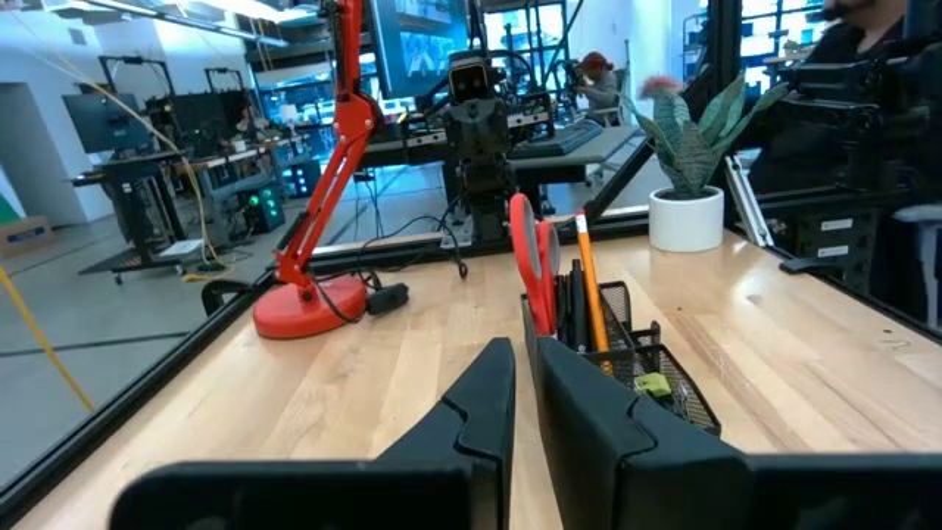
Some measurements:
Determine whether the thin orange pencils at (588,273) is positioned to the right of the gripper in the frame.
yes
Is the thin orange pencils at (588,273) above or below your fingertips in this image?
above
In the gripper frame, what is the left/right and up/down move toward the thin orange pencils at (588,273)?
0.065 m to the right; 0.055 m down
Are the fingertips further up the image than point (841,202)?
no
